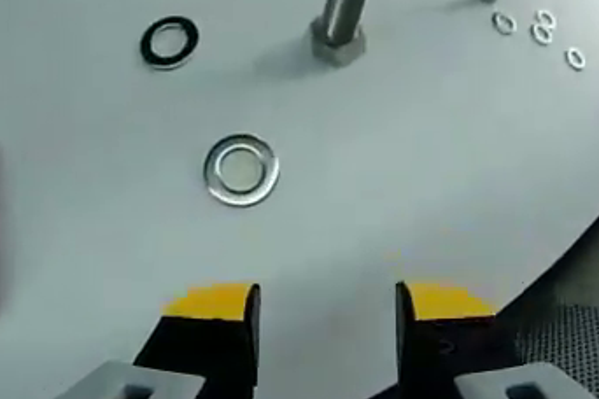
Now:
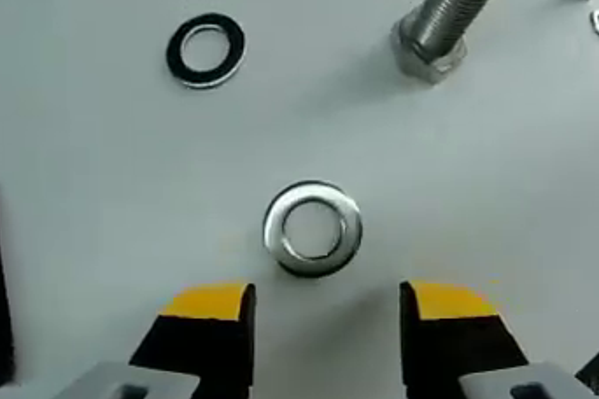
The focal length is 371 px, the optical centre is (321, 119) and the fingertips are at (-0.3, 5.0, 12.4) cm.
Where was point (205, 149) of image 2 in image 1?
[165, 116]
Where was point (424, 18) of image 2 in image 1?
[328, 15]
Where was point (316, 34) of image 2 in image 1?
[252, 29]
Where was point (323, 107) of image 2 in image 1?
[254, 83]
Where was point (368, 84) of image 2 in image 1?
[288, 65]
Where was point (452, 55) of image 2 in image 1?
[354, 43]
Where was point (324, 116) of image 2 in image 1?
[255, 89]
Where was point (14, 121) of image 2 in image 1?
[13, 97]
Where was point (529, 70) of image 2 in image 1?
[427, 58]
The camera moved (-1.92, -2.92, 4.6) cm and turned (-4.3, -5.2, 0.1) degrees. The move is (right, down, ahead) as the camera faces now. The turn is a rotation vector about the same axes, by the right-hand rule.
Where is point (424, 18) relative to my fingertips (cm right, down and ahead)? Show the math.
Match in image 1: (328, 15)
Lens distortion: too large to triangulate
Estimated depth ≈ 13.4 cm
Right of the camera ≈ 3.9 cm
Down from the camera ≈ -3.9 cm
From the fingertips = (right, down, depth) − fingertips = (3.9, -3.9, 13.4) − (-0.3, 5.0, 12.4) = (4.2, -8.9, 1.0) cm
Would the fingertips close on that exact spot? no
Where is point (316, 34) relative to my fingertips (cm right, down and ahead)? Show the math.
Match in image 1: (252, 29)
Lens distortion: small
Without the rotation = (252, 29) rotated by (4.3, 5.2, -0.1) degrees = (285, 0)
Shift in y = 0 − 34 = -34 px
Pixels from centre = 0 − 119 = -119 px
Depth = (focal length × move down − pixels from centre × move ahead) / shift = (371 × (-2.92) − (-119) × 4.6) / (-34) = (-1083.32 − (-547.4)) / (-34) = -535.92 / (-34) = 15.8 cm
Right of the camera = (x − centre x) × depth / focal length = (316 − 321) × 15.8 / 371 = -0.2 cm
Down from the camera = (y − centre y) × depth / focal length = (34 − 119) × 15.8 / 371 = -3.6 cm
From the fingertips = (right, down, depth) − fingertips = (-0.2, -3.6, 15.8) − (-0.3, 5.0, 12.4) = (0.1, -8.6, 3.4) cm
Would the fingertips close on that exact spot? no
